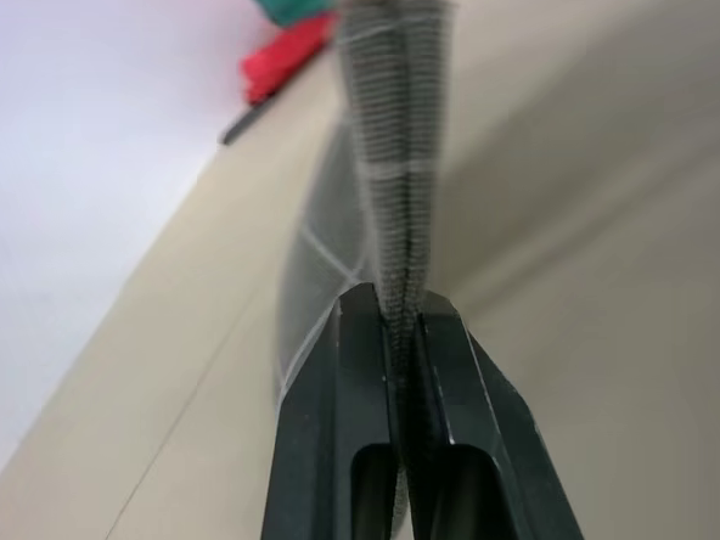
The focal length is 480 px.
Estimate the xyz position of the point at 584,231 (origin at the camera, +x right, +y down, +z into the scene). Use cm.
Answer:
(8.2, -1.4, 17.5)

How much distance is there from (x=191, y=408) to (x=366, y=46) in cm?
29.8

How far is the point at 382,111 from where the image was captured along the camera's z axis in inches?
2.51

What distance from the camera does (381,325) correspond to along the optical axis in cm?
7.0

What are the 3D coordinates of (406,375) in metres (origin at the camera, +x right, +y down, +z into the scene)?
(0.007, 0.015, 0.070)

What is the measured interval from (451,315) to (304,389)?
0.025m

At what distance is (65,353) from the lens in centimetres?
54.9

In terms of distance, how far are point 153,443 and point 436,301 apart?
1.008 feet

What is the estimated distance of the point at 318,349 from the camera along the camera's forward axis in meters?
0.070

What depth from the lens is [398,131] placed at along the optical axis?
0.064 metres

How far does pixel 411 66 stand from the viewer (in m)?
0.062

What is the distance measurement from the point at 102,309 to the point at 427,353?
0.604 m

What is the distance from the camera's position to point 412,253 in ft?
0.230

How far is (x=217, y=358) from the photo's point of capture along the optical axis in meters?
0.321

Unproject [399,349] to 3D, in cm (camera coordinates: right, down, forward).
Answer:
(0.6, 1.2, 7.1)

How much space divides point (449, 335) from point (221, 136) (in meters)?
0.694

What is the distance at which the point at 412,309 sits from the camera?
2.82 inches
